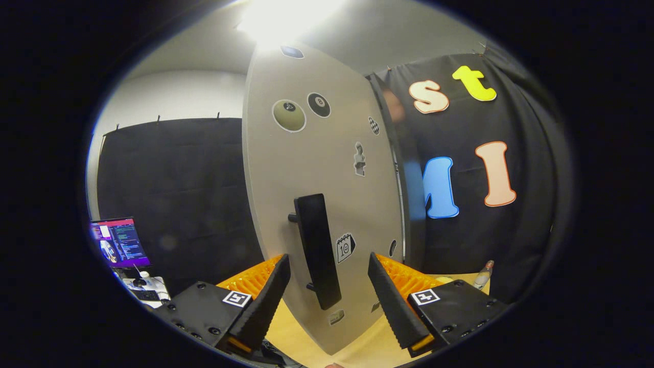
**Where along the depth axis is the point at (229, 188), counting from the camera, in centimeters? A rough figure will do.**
Looks like 104 cm.

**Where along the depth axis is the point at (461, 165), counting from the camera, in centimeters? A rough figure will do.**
I'd estimate 49 cm.

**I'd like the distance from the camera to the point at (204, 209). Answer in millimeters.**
It's about 866 mm away.

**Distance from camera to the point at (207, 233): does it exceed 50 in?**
no

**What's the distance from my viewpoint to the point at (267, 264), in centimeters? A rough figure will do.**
Depth: 11 cm.

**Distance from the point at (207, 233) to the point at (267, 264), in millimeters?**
The distance is about 1091 mm.

